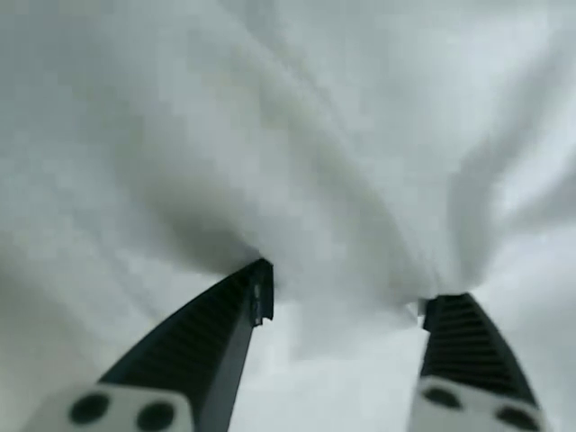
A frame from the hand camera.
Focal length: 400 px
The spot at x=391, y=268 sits 12.0 cm from the camera.
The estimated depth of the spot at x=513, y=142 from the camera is 10.2 cm.
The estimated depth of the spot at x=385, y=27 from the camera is 9.2 cm.
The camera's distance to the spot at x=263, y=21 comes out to 9.2 cm.
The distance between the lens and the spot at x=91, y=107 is 10.2 cm.
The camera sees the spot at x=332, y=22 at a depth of 9.2 cm.
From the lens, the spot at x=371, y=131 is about 10.2 cm away.
